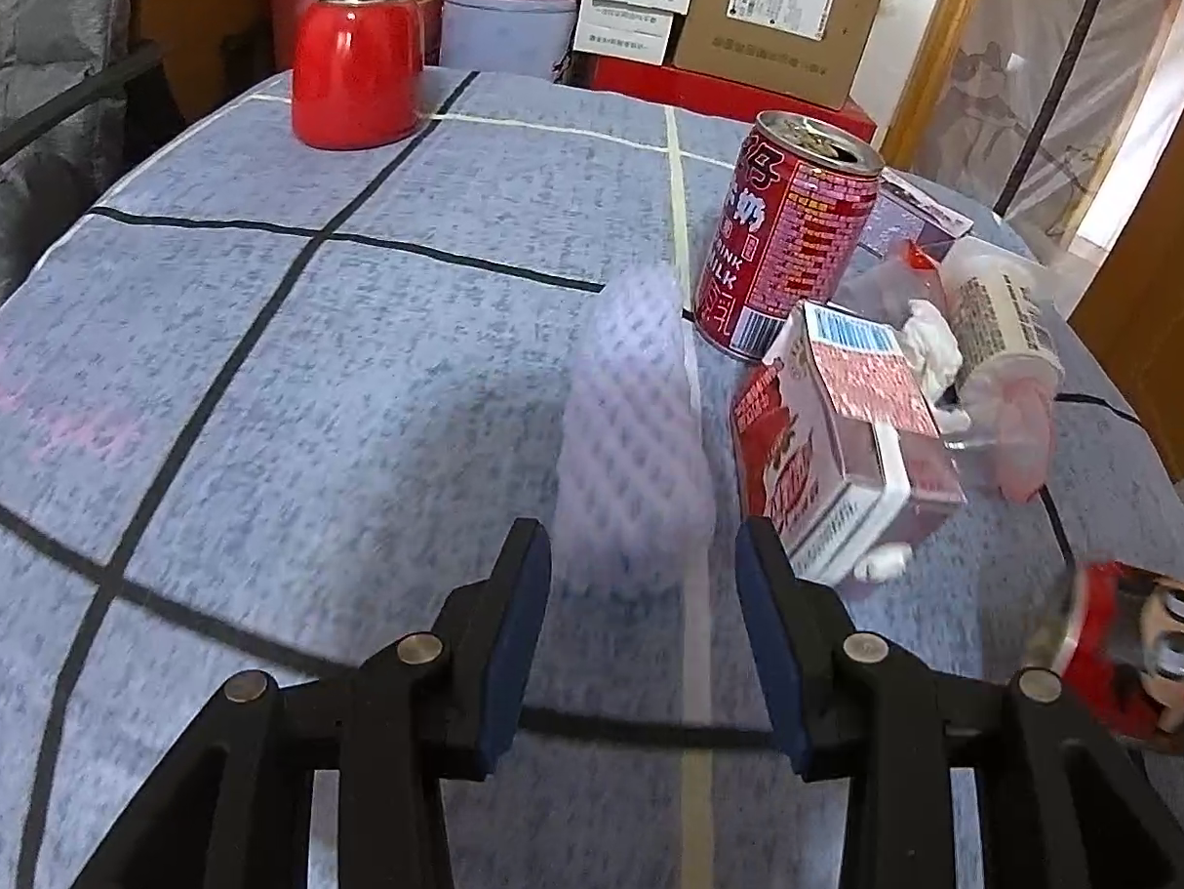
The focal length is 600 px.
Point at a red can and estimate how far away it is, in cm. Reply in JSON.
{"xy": [803, 189], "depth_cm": 18.1}
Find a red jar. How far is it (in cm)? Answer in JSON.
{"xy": [359, 40], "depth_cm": 25.9}
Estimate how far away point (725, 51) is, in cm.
68.4
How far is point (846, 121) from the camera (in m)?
0.742
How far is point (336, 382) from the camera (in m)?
0.171
